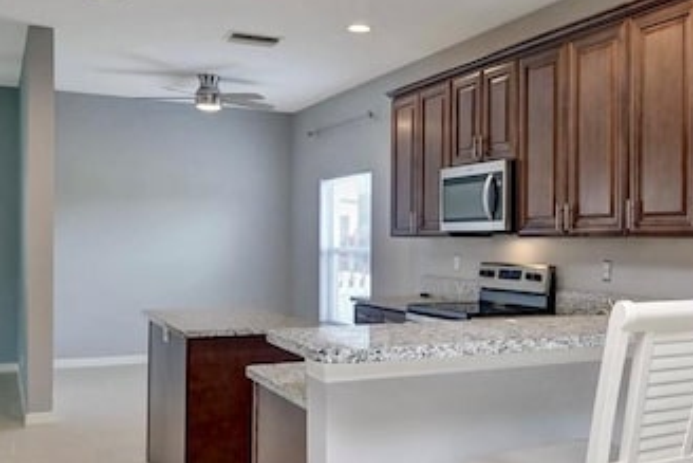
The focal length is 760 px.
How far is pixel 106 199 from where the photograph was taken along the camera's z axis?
792 cm

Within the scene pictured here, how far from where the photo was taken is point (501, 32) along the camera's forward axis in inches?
193

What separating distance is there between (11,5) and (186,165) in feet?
11.9

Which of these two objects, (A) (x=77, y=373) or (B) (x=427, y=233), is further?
(A) (x=77, y=373)

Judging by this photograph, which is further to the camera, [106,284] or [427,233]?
[106,284]

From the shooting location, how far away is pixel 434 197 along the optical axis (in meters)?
4.86

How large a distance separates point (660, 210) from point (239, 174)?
5.94 meters

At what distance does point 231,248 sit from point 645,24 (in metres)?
5.93

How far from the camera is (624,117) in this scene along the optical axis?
10.8ft

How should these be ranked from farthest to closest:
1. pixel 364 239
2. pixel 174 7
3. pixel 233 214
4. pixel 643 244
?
pixel 233 214 > pixel 364 239 > pixel 174 7 > pixel 643 244

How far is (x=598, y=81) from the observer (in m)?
3.45

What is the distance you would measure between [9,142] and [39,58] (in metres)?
2.68

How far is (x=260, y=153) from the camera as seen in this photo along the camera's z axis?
855cm

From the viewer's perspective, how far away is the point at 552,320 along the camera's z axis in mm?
2175

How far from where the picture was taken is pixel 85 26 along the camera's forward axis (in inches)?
202

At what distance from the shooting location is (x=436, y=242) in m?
5.75

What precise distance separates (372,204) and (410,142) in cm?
168

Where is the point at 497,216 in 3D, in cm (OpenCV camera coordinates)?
(84, -8, 414)

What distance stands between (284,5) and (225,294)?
4.52 m

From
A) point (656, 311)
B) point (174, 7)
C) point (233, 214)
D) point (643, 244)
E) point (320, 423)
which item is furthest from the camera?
point (233, 214)

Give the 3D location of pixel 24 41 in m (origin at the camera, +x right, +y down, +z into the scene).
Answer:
(-2.29, -1.37, 5.70)

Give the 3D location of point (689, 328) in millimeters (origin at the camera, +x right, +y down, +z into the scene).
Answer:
(691, 196, 1473)
